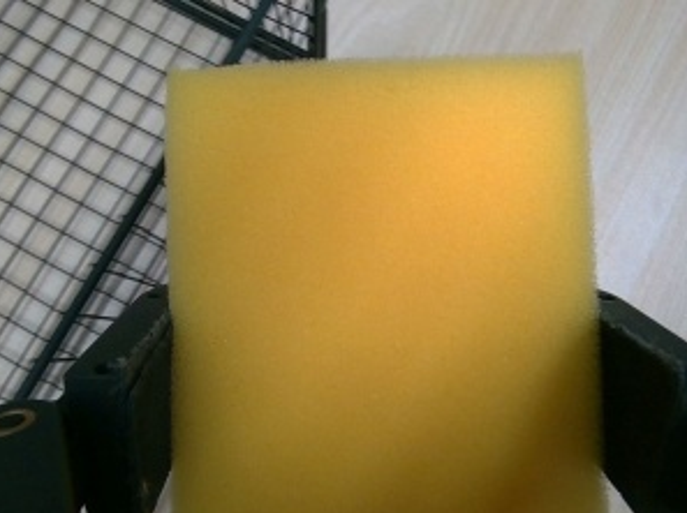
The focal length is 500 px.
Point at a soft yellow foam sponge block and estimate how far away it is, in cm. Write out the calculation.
Position in the image: (380, 262)
Endpoints: (174, 313), (593, 305)
Span in the image = sqrt((593 - 174)^2 + (313 - 305)^2) = 419 px
Real span ≈ 6.2 cm
Depth = focal length * real span / span in the image = 500 * 6.2 / 419 = 7.4 cm
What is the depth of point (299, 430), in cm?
7.2
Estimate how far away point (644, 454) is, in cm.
6.8
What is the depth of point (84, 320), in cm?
19.6
